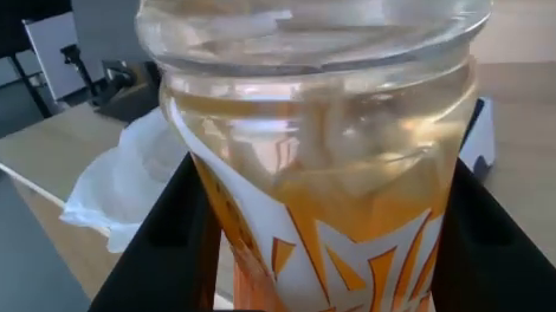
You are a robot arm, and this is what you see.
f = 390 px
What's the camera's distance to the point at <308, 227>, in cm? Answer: The depth is 8.0 cm.
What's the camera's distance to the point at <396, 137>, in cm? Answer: The depth is 7.3 cm.
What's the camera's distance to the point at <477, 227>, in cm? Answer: The depth is 8.7 cm.
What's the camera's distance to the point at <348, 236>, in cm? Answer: The depth is 8.0 cm.
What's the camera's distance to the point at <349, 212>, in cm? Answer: The depth is 7.7 cm.
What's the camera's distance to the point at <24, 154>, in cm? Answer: The depth is 77.4 cm.
